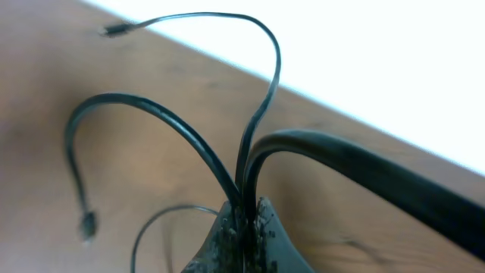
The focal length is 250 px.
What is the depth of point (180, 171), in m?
0.410
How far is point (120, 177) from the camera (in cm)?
38.0
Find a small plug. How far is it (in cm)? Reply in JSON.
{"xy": [88, 227], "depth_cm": 33.4}
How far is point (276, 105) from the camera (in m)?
0.542
